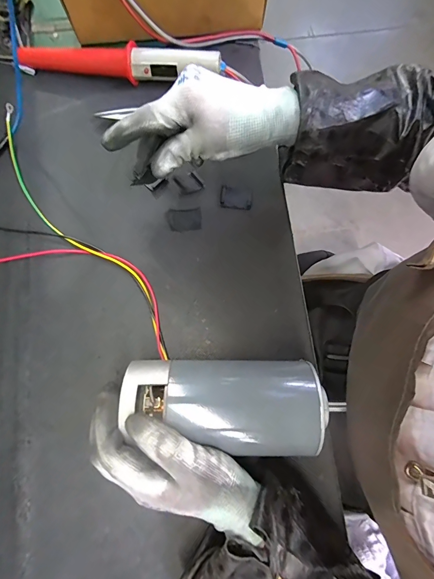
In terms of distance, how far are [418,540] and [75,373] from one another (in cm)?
31.2

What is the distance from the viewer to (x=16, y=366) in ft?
1.099

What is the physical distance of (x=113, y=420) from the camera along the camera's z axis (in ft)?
0.827

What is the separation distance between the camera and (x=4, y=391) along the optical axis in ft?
1.086

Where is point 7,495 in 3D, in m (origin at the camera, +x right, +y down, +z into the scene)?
(-0.201, 0.198, 0.310)

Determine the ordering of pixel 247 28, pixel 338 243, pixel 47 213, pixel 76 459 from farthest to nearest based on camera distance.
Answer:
1. pixel 338 243
2. pixel 247 28
3. pixel 47 213
4. pixel 76 459

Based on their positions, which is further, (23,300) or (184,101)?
(23,300)

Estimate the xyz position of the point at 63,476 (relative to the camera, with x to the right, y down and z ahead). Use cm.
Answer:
(-15.3, 18.6, 32.0)

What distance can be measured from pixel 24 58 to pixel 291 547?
57.7cm

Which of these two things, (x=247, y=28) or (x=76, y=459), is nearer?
(x=76, y=459)

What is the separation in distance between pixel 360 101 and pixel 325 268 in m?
0.209

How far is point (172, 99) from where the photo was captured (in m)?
0.259

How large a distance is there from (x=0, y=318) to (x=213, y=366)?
237 mm

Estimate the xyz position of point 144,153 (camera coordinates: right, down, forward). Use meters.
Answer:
(-0.072, -0.134, 0.318)

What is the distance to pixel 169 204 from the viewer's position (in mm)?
376

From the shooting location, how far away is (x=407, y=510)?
0.201 metres

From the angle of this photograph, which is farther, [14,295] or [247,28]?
[247,28]

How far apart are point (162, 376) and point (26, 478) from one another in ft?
0.617

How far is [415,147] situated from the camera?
301 mm

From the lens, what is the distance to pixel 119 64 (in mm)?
385

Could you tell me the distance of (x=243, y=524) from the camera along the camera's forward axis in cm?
25.2

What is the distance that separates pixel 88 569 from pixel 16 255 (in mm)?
322

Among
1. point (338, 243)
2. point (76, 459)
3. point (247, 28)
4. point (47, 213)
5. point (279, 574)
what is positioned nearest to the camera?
point (279, 574)
